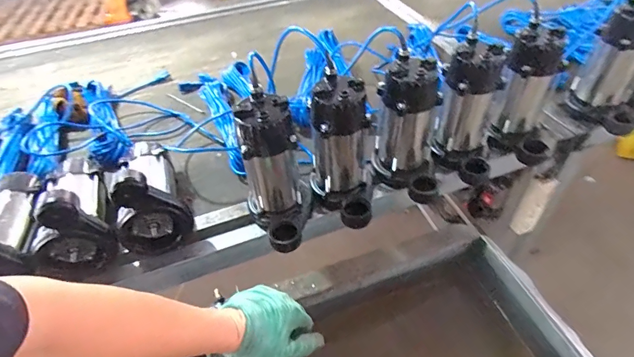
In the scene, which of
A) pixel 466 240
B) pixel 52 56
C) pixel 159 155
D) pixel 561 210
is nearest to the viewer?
pixel 466 240

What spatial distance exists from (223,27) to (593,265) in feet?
5.906

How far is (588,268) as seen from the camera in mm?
1636

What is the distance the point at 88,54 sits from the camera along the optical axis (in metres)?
1.362

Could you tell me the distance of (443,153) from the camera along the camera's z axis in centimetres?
78.9

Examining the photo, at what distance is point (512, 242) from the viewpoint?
1084 mm

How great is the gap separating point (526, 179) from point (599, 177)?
4.258ft

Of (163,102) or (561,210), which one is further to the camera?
(561,210)

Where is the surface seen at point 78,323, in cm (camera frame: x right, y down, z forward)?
(-19.9, 12.2, 32.2)

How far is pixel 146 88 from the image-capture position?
1142mm

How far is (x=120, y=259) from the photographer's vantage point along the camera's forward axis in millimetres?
697

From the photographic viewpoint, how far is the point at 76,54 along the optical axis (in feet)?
4.460

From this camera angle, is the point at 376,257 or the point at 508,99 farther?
the point at 508,99

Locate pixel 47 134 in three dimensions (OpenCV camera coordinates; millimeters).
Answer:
(-618, -101, 883)

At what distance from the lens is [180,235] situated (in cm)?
69.3

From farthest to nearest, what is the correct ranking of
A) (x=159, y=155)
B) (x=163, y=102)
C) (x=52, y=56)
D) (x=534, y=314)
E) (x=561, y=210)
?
(x=561, y=210) > (x=52, y=56) > (x=163, y=102) > (x=159, y=155) > (x=534, y=314)

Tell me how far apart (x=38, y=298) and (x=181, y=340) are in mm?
150

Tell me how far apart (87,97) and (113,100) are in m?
0.083

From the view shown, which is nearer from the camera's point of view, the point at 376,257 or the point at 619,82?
the point at 376,257

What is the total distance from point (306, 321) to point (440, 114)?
482mm

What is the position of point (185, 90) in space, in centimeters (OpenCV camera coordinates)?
(-37.3, -25.0, 109.5)

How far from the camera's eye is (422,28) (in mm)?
1192

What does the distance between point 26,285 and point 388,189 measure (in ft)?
2.001
